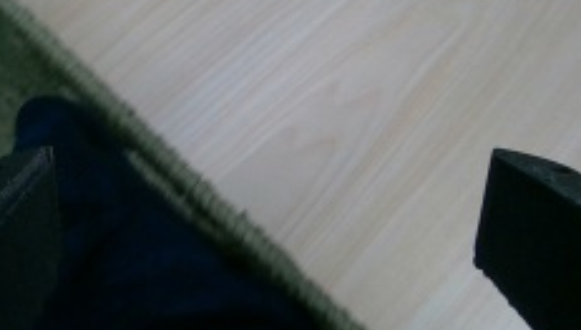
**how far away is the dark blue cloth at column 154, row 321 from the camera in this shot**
It's roughly 6.2 inches from the lens.

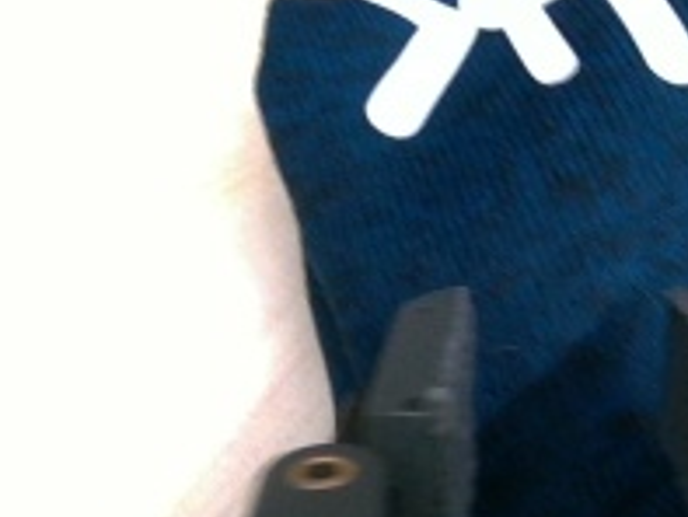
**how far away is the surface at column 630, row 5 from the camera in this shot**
It's roughly 5.6 inches from the lens.

